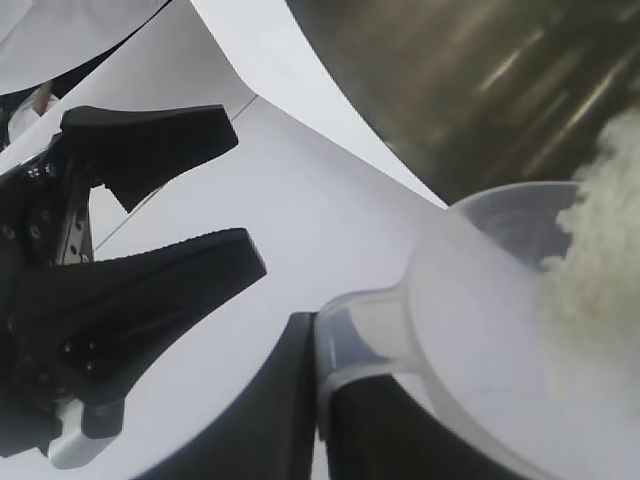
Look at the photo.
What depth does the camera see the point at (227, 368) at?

Roughly 22.1 inches.

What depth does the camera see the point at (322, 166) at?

Roughly 25.3 inches.

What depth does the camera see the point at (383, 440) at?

Roughly 2.8 inches.

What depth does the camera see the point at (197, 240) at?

Roughly 6.1 inches.

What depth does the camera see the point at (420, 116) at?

Roughly 7.6 inches.

